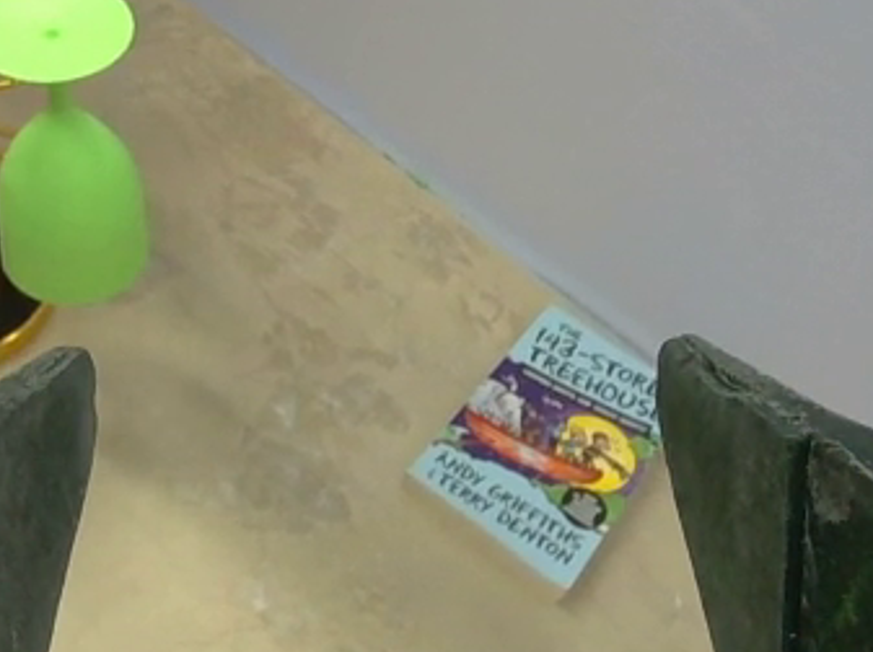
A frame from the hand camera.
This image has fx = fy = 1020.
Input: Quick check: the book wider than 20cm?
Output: Nope
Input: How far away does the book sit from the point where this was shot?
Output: 72.1cm
